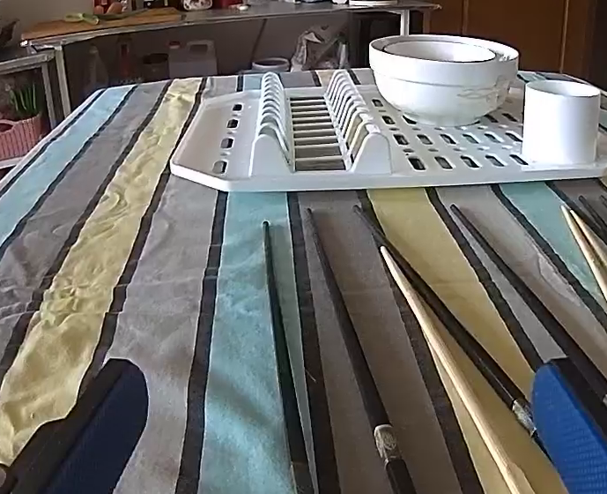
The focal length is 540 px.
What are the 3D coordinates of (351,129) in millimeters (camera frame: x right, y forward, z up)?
(43, 475, 105)

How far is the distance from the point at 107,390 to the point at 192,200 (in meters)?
0.312

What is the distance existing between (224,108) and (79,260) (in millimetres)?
314

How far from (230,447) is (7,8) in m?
1.828

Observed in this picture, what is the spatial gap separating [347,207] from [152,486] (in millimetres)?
245

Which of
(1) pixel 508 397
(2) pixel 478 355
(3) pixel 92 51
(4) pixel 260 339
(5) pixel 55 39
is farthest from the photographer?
(3) pixel 92 51

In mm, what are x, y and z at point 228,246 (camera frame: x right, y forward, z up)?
(-47, 338, 0)

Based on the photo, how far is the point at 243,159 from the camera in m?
0.440

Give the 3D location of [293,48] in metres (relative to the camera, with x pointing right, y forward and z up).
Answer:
(-0.040, 1.829, 0.696)

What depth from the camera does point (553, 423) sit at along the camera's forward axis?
0.096 m

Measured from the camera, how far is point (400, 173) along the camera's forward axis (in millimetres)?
410

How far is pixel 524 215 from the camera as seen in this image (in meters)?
0.359

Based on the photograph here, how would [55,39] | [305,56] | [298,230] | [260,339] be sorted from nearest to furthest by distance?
[260,339]
[298,230]
[55,39]
[305,56]

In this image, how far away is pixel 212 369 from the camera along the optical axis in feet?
0.792

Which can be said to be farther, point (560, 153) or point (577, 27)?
point (577, 27)

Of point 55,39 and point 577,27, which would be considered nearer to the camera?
point 55,39

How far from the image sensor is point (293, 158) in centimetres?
44.5

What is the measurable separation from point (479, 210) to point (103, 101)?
0.542 metres

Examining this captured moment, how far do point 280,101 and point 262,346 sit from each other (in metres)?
0.386

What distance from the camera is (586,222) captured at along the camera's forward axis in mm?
348

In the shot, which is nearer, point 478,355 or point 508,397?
point 508,397

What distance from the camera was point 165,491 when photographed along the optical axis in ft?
0.593

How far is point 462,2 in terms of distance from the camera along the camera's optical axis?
161.8 centimetres
